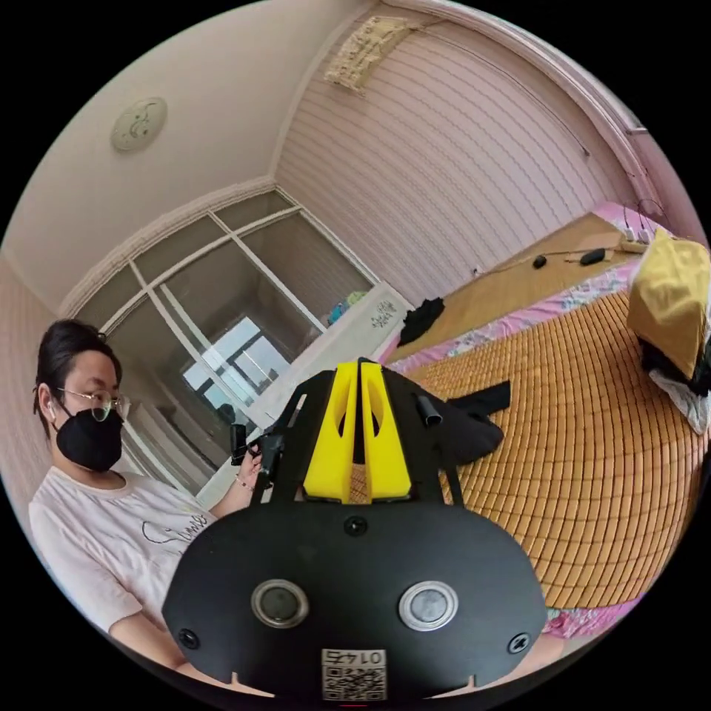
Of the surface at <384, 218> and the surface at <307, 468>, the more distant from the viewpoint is the surface at <384, 218>.
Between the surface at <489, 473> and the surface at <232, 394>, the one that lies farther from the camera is the surface at <232, 394>.
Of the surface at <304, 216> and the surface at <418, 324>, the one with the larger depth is the surface at <304, 216>.
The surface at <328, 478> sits 6.0 cm from the camera.
